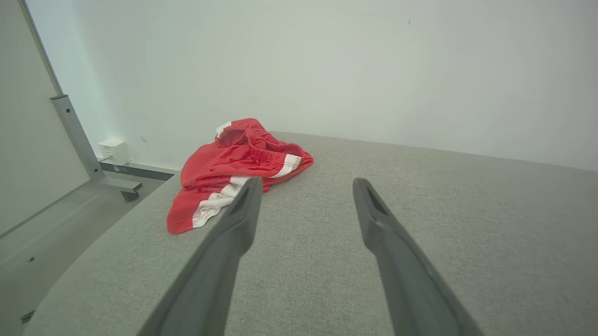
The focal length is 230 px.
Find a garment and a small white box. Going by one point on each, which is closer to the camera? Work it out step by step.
Garment: pixel (245, 154), depth ≈ 35.9 cm
Small white box: pixel (113, 147), depth ≈ 84.6 cm
Compare the depths: 35.9 < 84.6
Closer: garment
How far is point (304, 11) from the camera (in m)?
0.553
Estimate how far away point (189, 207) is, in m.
0.269
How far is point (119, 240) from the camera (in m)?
0.263
